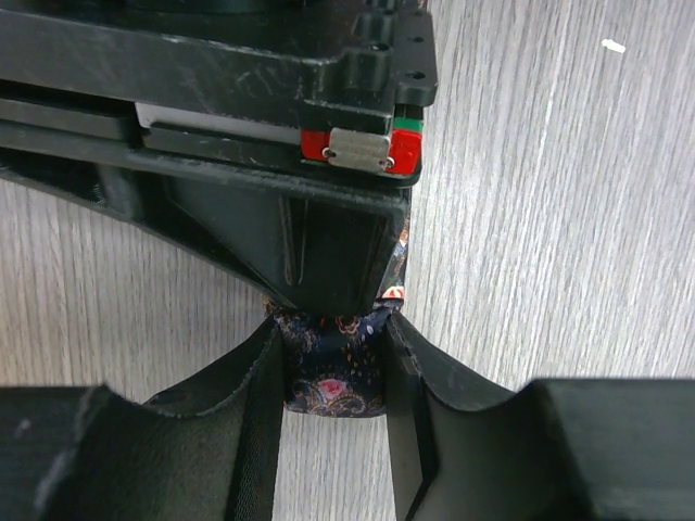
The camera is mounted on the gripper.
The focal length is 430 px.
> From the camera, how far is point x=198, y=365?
16.0 centimetres
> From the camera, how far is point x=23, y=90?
6.9 centimetres
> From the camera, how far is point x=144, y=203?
9.4 centimetres
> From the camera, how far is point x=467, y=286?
16.1 centimetres
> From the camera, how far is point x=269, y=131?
7.2 centimetres
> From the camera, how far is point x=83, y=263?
14.9 centimetres
